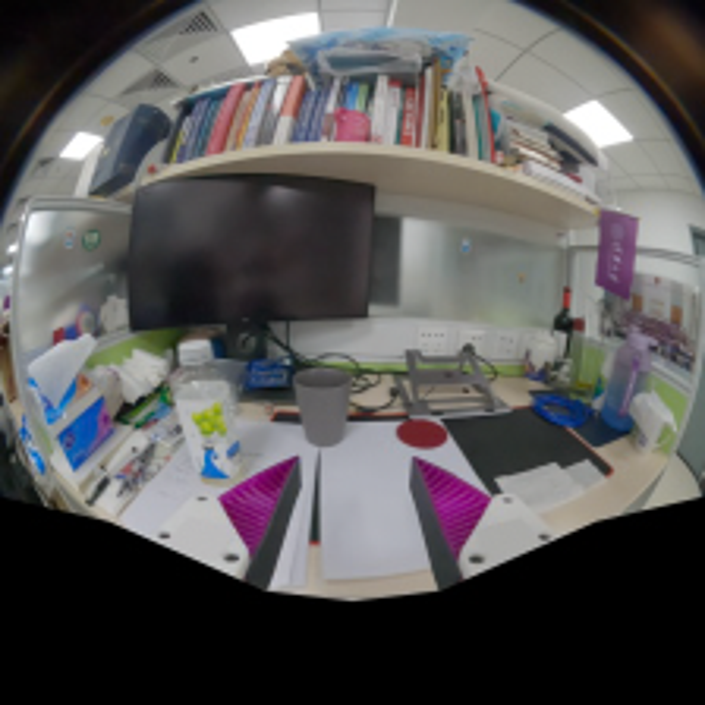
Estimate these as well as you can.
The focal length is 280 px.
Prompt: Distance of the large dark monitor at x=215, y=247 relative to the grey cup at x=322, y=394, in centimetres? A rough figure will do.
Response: ~38 centimetres.

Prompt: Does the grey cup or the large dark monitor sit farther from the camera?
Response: The large dark monitor.

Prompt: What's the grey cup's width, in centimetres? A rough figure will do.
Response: ~7 centimetres.

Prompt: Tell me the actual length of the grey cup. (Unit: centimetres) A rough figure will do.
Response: ~12 centimetres.

